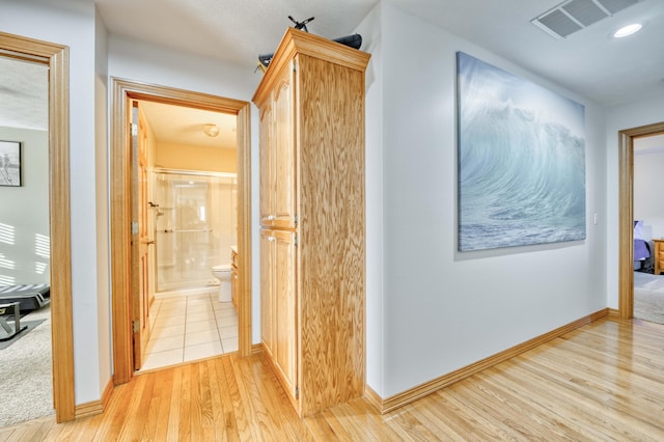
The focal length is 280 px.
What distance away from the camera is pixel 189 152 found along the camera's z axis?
15.2ft

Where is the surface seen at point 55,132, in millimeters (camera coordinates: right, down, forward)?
(-1504, -482, 1510)

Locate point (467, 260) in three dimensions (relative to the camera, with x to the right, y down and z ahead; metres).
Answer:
(0.95, 0.28, 1.96)

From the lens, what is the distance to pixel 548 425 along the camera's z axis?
152 cm

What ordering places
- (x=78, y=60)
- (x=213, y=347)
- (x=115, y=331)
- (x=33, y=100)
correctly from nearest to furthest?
1. (x=78, y=60)
2. (x=115, y=331)
3. (x=213, y=347)
4. (x=33, y=100)

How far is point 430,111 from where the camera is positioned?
1772 mm

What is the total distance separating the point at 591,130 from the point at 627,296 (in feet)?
6.19

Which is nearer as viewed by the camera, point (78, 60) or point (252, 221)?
point (78, 60)

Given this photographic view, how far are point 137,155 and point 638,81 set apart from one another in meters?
4.35

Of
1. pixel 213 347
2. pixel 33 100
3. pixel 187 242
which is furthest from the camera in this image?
pixel 187 242

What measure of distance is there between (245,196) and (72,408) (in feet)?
5.34

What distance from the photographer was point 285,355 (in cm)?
175

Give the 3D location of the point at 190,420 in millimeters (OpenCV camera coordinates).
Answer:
(-791, 1115, 1550)

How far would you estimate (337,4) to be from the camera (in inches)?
63.6

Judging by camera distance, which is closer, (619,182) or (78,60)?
(78,60)

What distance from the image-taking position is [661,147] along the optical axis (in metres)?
5.39

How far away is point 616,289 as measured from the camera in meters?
3.17

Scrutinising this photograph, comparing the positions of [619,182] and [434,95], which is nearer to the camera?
[434,95]

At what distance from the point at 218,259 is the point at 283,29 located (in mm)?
4061

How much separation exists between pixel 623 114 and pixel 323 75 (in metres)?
3.63

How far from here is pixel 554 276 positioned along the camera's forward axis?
2.57m

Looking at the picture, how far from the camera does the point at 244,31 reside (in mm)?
1854

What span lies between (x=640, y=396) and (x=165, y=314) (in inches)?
167
